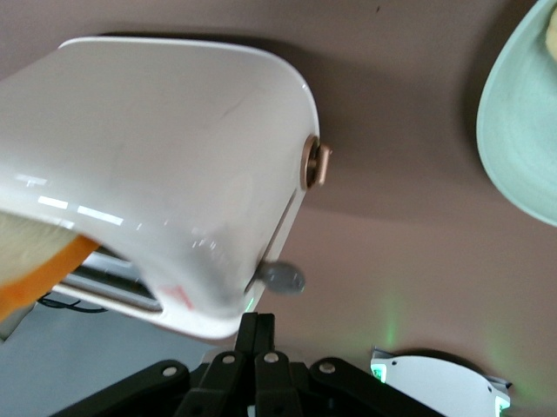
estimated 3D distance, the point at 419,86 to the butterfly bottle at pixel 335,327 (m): not in the image
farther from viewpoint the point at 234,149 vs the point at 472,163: point at 472,163
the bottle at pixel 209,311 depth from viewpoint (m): no bottle in view
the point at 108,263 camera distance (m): 0.187
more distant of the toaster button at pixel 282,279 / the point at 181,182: toaster button at pixel 282,279
